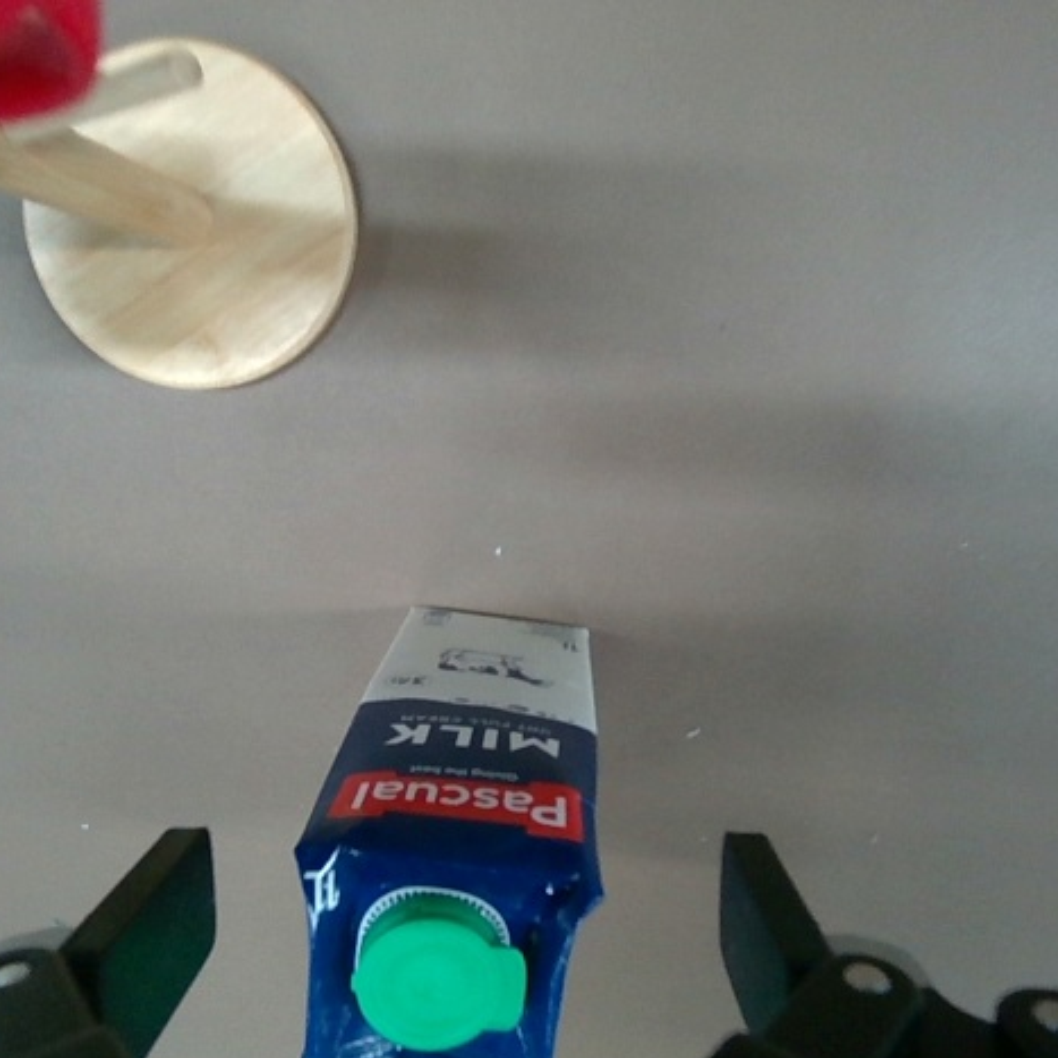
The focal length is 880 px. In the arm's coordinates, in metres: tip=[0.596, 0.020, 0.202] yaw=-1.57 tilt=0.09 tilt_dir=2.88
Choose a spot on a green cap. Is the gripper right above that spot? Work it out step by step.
Green cap: at (436, 979)
Spot straight below the gripper: (486, 755)
Offset right in the image ≈ -0.008 m
Offset up in the image ≈ -0.027 m
Image right, in the arm's axes = (cos(yaw), sin(yaw)) = (cos(-1.57), sin(-1.57)) = (0.001, -1.000)
Image up, in the arm's axes = (-sin(yaw), cos(yaw)) = (1.000, 0.001)
Move = offset right * image right + offset up * image up = -0.008 * (0.001, -1.000) + (-0.027) * (1.000, 0.001) = (-0.027, 0.008) m
New position = tip + move = (0.596, 0.020) + (-0.027, 0.008) = (0.569, 0.028) m
Distance to move = sqrt((-0.027)^2 + 0.008^2) = 0.028 m
Lined up (within 0.02 m)? 0.028 >= 0.02, so no
